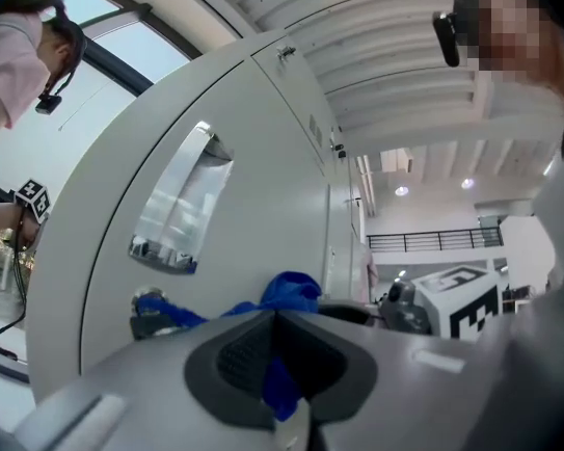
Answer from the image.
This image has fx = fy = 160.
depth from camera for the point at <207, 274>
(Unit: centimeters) About 9.8cm from the camera.
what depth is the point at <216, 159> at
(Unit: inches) The camera is 4.4in from the point at <216, 159>.
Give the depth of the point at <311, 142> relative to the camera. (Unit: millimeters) 298mm or so.
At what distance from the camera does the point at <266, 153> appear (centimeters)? Somewhere near 16.9cm.
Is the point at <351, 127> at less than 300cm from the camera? yes
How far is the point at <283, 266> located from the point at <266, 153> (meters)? roughly 0.131m
